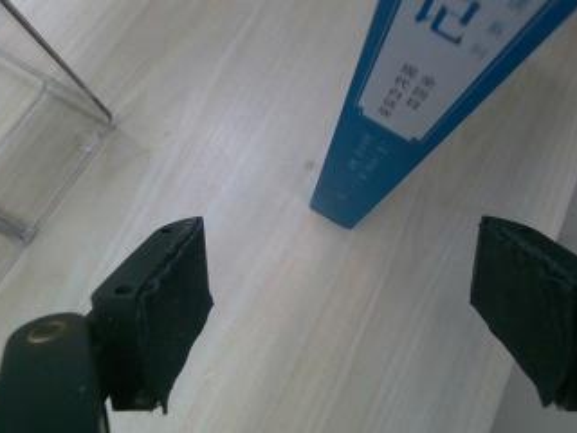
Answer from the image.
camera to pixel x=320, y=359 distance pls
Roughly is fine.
Around 21 cm.

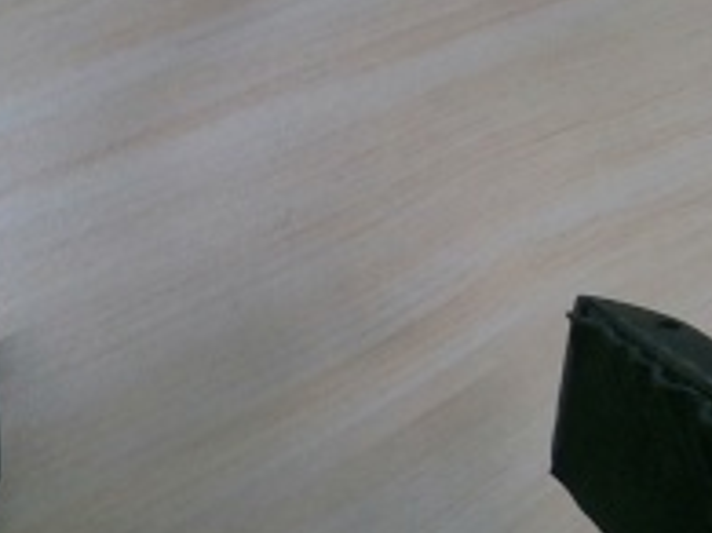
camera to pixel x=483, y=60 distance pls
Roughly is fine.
Around 16 cm.

